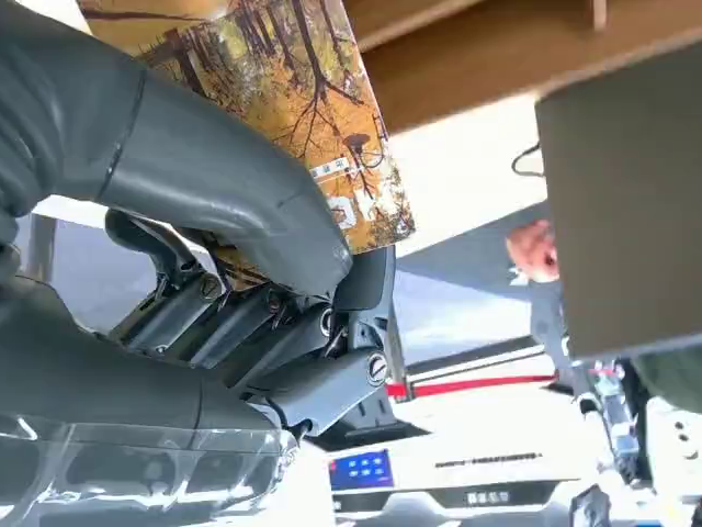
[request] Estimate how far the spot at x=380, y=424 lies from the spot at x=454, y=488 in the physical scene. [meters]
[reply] 4.65
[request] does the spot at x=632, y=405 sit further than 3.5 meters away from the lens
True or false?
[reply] False
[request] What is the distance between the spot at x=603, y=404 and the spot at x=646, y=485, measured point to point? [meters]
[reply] 0.32
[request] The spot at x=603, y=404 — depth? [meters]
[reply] 1.92
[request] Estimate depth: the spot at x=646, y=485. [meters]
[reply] 1.78
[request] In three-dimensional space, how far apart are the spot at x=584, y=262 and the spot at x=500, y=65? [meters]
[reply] 0.11
